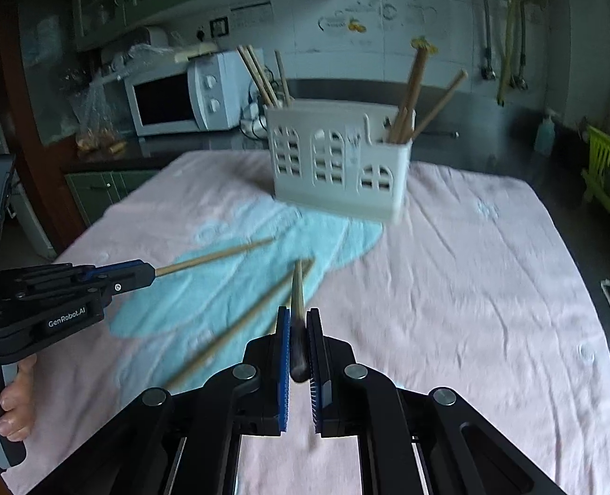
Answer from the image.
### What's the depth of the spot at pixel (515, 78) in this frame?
0.693 m.

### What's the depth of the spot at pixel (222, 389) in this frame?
0.065 m.

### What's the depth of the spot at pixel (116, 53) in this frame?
0.861 m.

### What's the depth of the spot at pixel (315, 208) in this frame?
0.406 m.

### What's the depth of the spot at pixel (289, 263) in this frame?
0.323 m.

